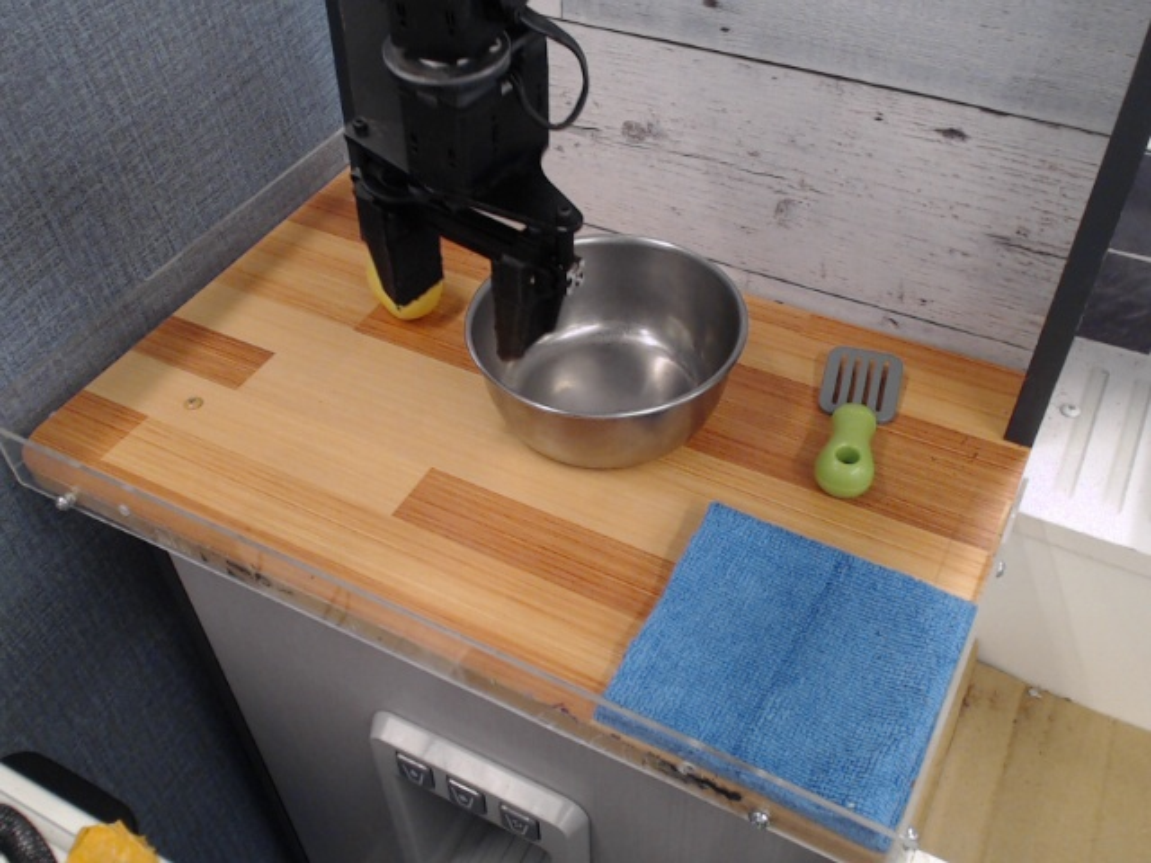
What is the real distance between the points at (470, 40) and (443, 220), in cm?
7.6
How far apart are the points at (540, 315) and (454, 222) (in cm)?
4.7
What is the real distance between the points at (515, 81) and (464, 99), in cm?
2.5
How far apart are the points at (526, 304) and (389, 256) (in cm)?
6.7
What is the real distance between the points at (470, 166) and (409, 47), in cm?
4.1
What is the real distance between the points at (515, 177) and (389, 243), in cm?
6.2
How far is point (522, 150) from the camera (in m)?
0.378
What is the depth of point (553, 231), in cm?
35.5
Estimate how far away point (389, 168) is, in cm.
39.5
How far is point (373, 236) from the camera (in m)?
0.405
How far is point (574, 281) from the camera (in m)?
0.375
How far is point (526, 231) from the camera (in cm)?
36.9
